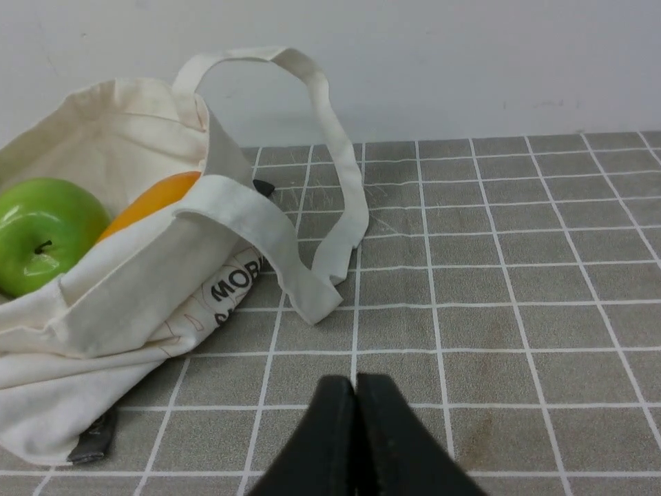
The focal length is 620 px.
i need the depth for the surface at (118, 301)
No need to be exact.
323 mm.
which is deeper the surface at (243, 129) or the bag at (107, 304)
The surface at (243, 129).
Where in the image do you see a green apple, and how far from the camera (in millimeters)?
(37, 235), 376 mm
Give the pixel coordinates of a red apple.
I don't see any red apple in this image.
